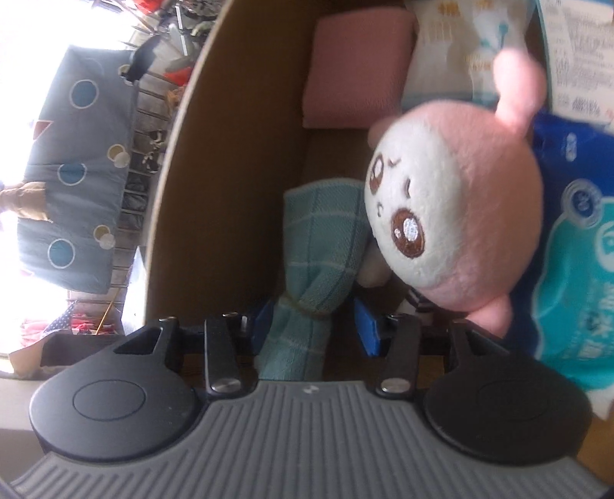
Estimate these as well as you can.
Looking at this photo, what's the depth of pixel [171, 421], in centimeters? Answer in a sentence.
From the lens, pixel [171, 421] is about 4.1 centimeters away.
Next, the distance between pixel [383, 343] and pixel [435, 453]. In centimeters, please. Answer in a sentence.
Pixel [435, 453] lies at a distance from pixel [383, 343] of about 5.4 centimeters.
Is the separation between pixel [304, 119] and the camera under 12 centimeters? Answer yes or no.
No.
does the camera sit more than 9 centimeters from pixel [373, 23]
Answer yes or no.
Yes.
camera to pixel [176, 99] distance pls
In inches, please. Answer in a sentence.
The z-distance from the camera to pixel [176, 99] is 77.6 inches.
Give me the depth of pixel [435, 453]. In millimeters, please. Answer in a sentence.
Pixel [435, 453] sits 36 millimeters from the camera.
